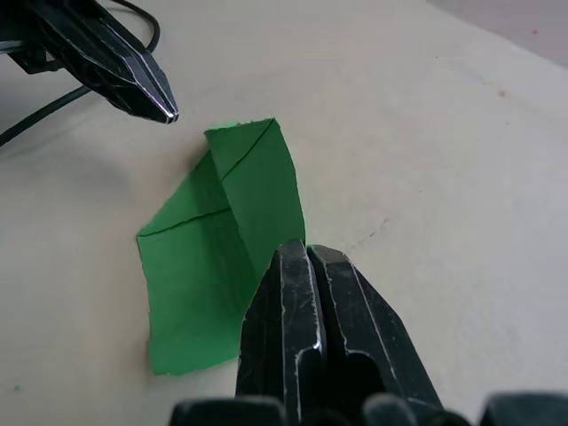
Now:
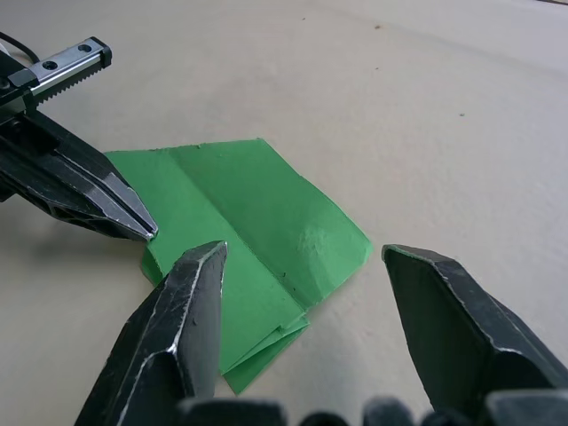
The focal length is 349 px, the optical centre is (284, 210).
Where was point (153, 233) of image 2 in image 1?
moved
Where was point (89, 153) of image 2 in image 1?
moved
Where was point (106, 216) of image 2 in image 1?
moved
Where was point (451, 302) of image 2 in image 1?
on the gripper
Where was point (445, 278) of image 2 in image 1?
on the gripper
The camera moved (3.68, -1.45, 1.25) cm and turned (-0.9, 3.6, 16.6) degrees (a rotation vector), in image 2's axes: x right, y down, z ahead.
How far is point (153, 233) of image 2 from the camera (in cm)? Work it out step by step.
In image 1: it moved, so can't triangulate
Estimated depth ≈ 15.8 cm
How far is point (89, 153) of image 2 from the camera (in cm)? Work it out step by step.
In image 1: it moved, so can't triangulate
Estimated depth ≈ 16.0 cm
